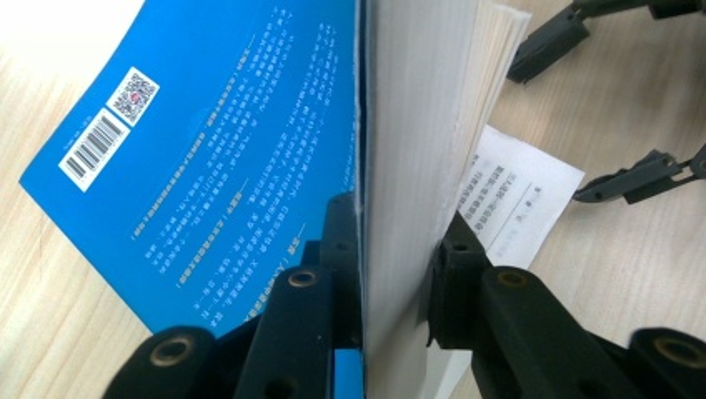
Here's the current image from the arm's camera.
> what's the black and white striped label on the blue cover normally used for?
it's a barcode that gets scanned to identify the item, like at a checkout.
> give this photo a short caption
black gripper holding a book upright
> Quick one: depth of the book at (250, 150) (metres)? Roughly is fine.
0.22
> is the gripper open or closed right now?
closed around some pages
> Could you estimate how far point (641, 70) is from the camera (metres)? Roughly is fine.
0.21
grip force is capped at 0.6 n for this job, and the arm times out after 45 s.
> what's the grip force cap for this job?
0.6 n
